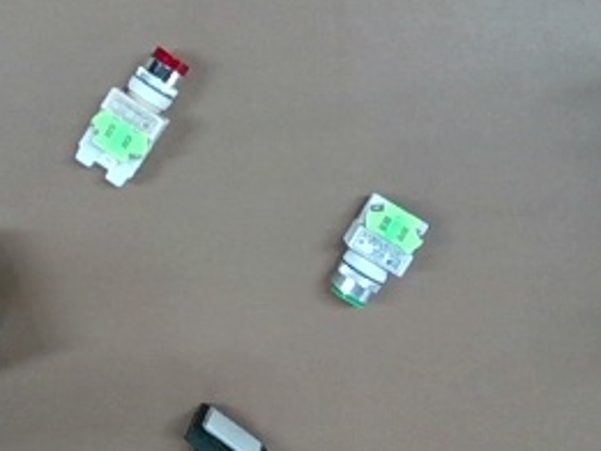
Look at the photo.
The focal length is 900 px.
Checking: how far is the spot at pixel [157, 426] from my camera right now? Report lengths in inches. 22.1 inches or so.
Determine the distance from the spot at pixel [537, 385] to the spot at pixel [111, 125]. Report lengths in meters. Best guess: 0.305 meters.
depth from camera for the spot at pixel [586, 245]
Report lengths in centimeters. Somewhere near 55.8 centimeters.
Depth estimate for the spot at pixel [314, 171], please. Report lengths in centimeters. I'd say 54.4 centimeters.
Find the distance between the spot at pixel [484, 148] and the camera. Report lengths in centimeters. 54.7 centimeters from the camera.
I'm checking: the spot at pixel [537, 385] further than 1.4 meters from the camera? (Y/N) N
